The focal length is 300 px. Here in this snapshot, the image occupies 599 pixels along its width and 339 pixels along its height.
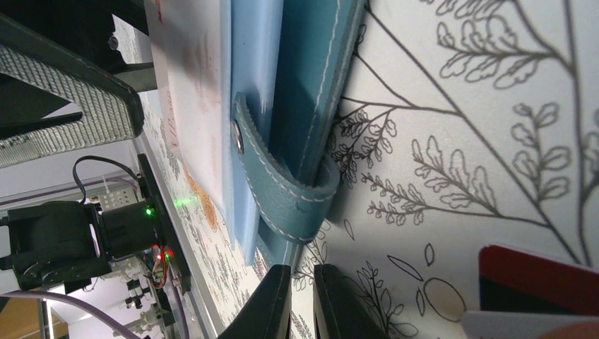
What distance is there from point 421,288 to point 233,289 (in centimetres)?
16.8

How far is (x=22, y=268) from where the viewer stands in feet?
0.958

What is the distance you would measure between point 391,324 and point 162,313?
10.493 feet

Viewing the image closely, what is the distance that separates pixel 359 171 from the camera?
0.236ft

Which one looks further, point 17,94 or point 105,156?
point 105,156

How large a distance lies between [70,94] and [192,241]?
233 mm

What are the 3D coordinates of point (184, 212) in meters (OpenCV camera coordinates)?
(-0.111, 0.039, 0.290)

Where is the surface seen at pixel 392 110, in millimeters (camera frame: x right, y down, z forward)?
(18, -12, 59)

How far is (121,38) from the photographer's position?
360mm

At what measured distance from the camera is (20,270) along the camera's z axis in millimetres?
292

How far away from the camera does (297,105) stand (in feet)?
0.254

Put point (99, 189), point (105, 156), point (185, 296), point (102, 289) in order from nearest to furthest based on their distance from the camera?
point (185, 296) < point (105, 156) < point (99, 189) < point (102, 289)

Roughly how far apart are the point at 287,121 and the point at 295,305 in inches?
3.09

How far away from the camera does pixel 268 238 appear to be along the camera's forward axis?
0.111 meters

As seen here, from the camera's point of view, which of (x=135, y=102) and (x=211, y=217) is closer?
(x=135, y=102)

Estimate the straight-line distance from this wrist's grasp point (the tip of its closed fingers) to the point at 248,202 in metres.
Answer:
0.031

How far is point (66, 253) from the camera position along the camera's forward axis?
1.022ft

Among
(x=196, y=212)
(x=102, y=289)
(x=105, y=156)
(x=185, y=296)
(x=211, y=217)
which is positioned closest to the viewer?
(x=211, y=217)

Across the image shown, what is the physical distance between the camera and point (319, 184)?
0.075m

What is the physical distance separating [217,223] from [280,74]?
139 mm

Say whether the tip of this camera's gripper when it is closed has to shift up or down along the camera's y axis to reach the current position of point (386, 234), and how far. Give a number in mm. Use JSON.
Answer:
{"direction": "up", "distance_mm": 20}

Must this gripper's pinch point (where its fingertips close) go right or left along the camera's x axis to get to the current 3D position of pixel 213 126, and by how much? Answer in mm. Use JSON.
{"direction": "left", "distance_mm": 33}

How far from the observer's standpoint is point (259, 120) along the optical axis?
0.079 m

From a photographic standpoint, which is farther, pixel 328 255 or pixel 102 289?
pixel 102 289

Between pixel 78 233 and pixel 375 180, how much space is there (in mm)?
373

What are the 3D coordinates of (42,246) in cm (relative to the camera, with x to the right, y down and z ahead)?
(-26.4, 7.5, 30.6)

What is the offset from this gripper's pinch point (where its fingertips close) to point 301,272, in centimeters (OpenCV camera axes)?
(-0.2, 0.3, 1.6)
